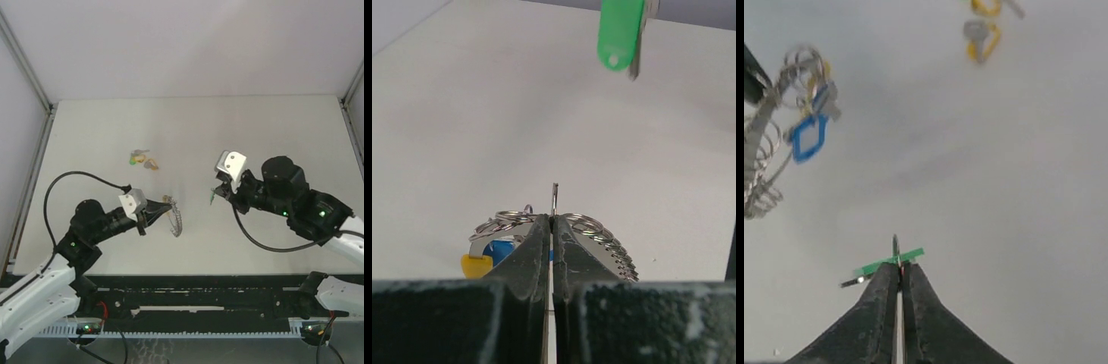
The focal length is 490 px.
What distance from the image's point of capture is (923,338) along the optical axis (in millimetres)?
88

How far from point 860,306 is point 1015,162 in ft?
1.284

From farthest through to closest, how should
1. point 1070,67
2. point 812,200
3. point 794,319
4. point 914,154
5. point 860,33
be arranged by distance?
point 1070,67
point 860,33
point 914,154
point 812,200
point 794,319

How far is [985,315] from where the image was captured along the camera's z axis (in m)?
0.420

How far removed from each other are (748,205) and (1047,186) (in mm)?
299

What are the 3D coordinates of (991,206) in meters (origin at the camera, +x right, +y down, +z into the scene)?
(0.061, 0.024, 0.459)

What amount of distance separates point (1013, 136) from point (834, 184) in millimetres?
184

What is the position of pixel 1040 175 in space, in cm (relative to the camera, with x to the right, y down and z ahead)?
(11.1, -0.6, 48.3)

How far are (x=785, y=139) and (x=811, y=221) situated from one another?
0.578ft

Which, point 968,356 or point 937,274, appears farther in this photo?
point 937,274

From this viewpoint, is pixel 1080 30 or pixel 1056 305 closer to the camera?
pixel 1056 305

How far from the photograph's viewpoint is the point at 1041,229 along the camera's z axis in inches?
18.23

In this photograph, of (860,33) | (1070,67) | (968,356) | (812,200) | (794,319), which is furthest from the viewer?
(1070,67)

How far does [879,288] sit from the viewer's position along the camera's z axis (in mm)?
119

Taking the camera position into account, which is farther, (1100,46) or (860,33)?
(1100,46)

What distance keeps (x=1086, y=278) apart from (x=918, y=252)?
163 mm

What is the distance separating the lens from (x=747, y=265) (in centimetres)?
38.8

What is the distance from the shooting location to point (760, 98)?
0.227 m

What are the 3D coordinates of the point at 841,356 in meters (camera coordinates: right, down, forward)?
(-0.014, 0.029, 0.078)

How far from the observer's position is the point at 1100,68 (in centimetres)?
54.7

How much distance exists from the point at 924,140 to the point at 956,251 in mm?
109

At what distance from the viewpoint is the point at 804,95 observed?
243mm

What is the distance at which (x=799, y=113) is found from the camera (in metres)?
0.246
